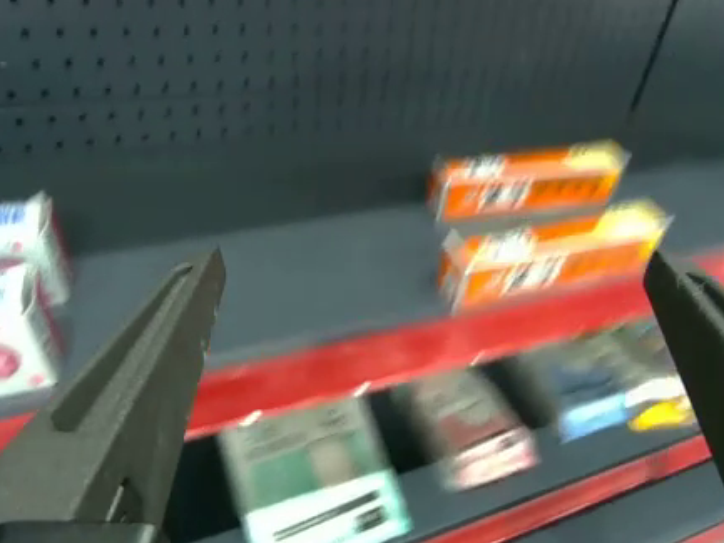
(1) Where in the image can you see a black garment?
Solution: I can't tell, because I don't see any black garment.
